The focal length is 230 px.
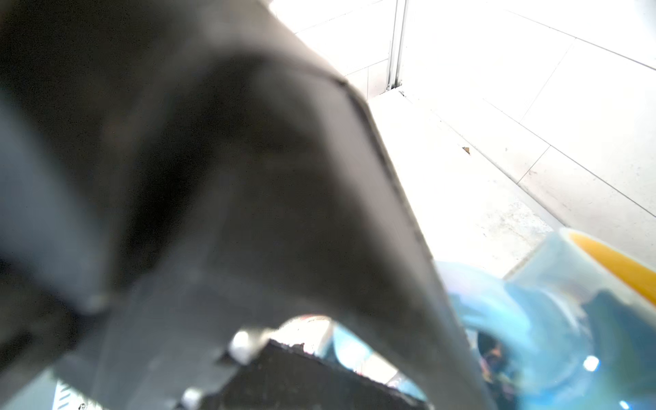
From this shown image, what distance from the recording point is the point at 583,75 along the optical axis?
30.8 centimetres

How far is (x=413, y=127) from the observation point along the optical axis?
0.523 meters

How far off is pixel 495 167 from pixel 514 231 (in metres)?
0.129

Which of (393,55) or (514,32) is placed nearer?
(514,32)

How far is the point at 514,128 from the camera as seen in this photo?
0.414m

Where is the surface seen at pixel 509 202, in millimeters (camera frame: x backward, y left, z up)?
(-404, -341, 31)

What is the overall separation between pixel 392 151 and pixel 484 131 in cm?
18.2

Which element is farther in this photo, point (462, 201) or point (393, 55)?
point (393, 55)

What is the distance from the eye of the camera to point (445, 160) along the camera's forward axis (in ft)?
1.528

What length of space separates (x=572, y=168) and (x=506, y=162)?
10.0cm

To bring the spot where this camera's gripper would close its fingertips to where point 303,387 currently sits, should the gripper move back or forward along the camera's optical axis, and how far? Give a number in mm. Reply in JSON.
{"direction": "back", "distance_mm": 45}

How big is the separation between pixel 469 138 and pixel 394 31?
1.009 ft

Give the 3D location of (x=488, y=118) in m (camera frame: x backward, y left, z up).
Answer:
(-0.452, -0.340, 0.189)

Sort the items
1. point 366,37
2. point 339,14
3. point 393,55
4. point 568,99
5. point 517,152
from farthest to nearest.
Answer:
point 393,55
point 366,37
point 339,14
point 517,152
point 568,99

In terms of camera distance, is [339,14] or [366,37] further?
[366,37]

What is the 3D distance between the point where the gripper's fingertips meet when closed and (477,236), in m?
0.397

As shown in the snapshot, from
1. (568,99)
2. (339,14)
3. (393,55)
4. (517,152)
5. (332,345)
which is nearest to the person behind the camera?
(332,345)

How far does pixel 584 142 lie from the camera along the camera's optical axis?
333 millimetres

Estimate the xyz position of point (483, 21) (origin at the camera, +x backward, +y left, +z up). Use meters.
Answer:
(-0.394, -0.288, 0.321)

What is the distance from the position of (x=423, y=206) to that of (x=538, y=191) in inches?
7.91

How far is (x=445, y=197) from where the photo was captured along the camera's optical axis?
42.7 centimetres

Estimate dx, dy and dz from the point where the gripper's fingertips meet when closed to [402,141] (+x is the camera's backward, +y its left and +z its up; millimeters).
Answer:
(-414, -193, 214)

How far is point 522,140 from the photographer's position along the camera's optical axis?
40.9 centimetres

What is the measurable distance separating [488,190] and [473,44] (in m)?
0.254

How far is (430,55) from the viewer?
20.50 inches

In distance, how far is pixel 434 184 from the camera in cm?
44.4
